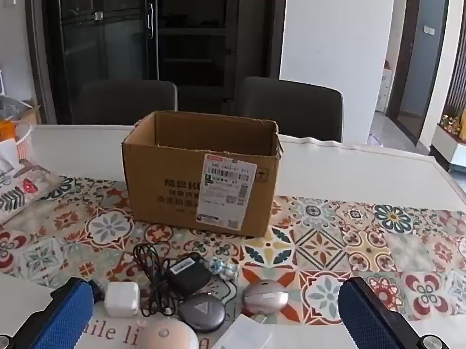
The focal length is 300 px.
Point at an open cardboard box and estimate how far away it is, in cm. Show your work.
Location: (204, 176)
Opposite edges: (123, 162), (276, 180)
Apparent size = √((276 − 123)² + (180 − 162)²) = 154 px
Real size ≈ 22.8 cm
Depth = focal length × real size / apparent size = 300 × 22.8 / 154 = 44.4 cm
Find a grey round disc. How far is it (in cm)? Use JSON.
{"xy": [202, 311], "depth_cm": 34.7}
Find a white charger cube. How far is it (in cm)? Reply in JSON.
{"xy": [122, 299], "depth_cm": 35.2}
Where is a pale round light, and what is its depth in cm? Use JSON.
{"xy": [168, 345], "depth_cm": 30.0}
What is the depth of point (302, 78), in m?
1.49
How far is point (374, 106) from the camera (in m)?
1.52
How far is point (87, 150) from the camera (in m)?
0.73
